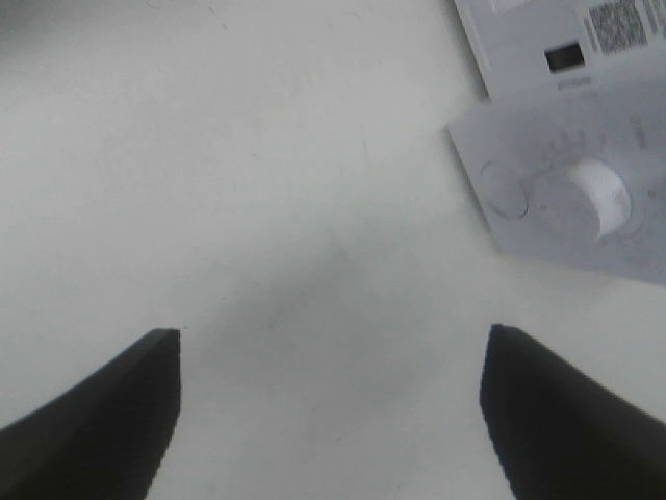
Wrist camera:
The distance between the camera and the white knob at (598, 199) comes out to eight inches.
